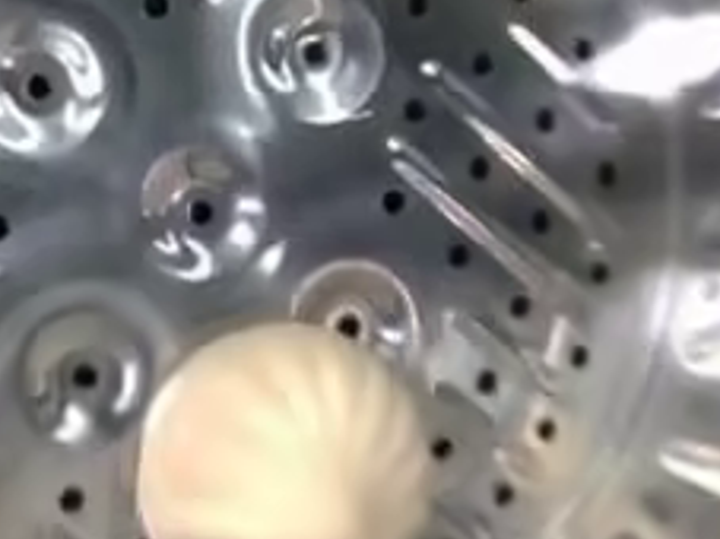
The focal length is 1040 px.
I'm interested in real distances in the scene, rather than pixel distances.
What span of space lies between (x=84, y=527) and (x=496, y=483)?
0.397 ft

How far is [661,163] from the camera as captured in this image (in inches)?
12.22

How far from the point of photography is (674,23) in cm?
30.2

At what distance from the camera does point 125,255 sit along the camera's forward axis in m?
0.273

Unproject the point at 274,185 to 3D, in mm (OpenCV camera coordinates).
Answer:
(-25, -23, 287)

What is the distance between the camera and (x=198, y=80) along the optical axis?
27.8 cm

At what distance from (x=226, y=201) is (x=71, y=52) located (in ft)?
0.185

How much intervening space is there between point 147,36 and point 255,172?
0.046 metres

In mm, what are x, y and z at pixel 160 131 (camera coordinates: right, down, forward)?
(-54, -36, 274)

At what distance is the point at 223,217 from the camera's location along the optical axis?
0.927ft

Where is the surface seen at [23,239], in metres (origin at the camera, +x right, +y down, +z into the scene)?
(-0.088, -0.008, 0.262)

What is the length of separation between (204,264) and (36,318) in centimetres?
4.7

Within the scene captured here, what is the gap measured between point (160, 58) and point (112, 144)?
26 mm

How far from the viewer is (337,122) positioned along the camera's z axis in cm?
29.3

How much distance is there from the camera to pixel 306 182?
0.291 m

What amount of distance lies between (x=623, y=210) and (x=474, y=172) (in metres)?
0.045

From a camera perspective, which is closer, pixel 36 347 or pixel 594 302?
pixel 36 347

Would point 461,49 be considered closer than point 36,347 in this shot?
No

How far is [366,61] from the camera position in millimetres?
294

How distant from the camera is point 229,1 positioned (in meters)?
0.280
